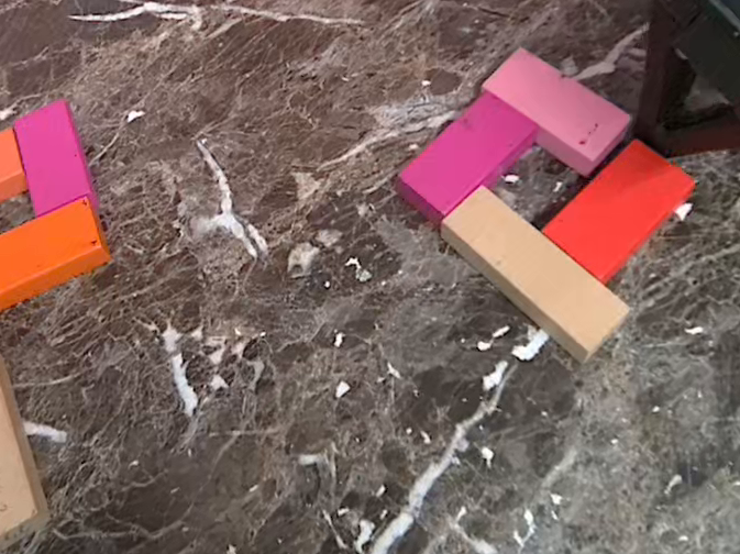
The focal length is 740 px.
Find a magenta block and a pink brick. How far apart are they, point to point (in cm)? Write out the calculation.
Magenta block: pixel (482, 143), depth: about 33.0 cm
Pink brick: pixel (584, 125), depth: about 32.5 cm
Difference across the image: about 4.4 cm
Depth difference = 33.0 - 32.5 = 0.5 cm
Total distance = sqrt(difference across the image^2 + depth difference^2) = sqrt(4.4^2 + 0.5^2) = 4.4 cm
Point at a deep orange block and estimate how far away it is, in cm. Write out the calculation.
Location: (636, 194)
Edges: (573, 258), (666, 160)
Size in the image = sqrt((666 - 573)^2 + (258 - 160)^2) = 135 px
Real size: about 5.8 cm
Depth = focal length * real size / size in the image = 740 * 5.8 / 135 = 31.8 cm
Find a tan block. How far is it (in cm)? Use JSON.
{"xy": [540, 276], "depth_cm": 29.6}
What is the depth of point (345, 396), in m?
0.300
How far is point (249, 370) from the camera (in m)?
0.311
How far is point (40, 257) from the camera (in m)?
0.338
